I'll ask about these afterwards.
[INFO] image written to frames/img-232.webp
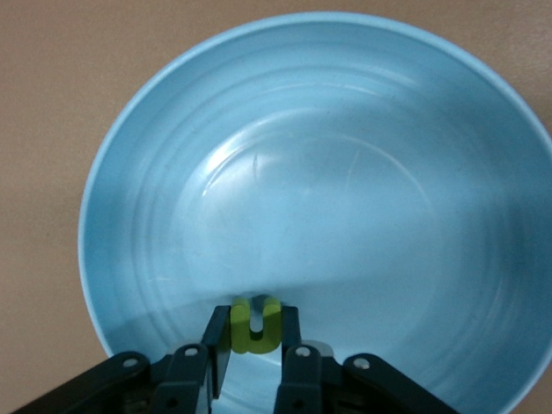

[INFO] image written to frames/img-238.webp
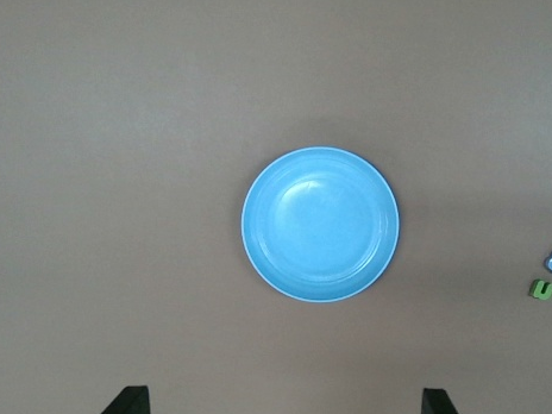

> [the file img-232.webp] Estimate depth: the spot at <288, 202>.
154 mm
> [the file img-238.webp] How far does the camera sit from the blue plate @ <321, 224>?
602 mm
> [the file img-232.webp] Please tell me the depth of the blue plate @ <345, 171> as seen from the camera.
149 mm
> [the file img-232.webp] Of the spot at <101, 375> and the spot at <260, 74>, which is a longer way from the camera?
the spot at <260, 74>
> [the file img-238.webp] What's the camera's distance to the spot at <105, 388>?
662 mm
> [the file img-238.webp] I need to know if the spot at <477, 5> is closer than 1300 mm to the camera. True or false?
true
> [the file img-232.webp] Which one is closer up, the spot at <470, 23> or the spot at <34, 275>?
the spot at <470, 23>
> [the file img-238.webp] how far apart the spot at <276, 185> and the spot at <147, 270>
211 mm
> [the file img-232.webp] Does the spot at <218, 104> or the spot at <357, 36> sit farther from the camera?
the spot at <218, 104>
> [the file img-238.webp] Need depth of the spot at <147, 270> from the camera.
637 mm
